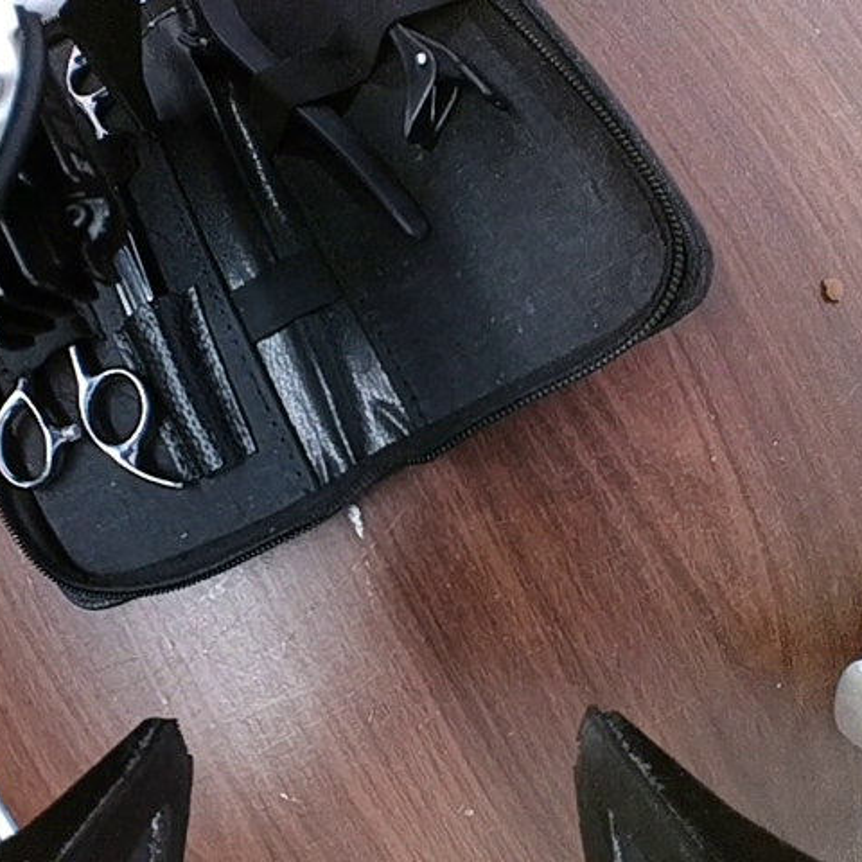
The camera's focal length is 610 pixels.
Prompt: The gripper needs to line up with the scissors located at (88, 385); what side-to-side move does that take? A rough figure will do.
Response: 3 inches left

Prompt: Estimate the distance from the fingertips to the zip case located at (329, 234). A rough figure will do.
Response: 5 inches

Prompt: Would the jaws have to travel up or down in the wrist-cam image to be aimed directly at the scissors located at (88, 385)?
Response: up

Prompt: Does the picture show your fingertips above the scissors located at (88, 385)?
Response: no

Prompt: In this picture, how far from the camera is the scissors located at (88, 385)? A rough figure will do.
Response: 7 inches

